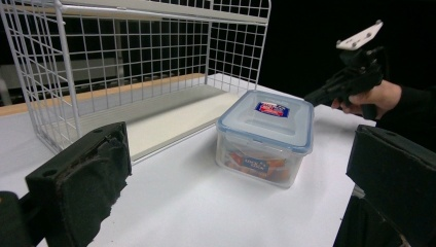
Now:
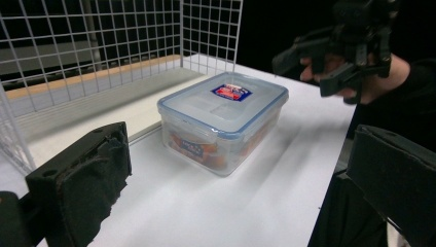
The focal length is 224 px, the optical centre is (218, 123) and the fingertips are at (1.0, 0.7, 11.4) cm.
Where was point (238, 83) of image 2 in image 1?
[270, 101]
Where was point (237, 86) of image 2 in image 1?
[272, 104]
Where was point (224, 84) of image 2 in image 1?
[261, 102]
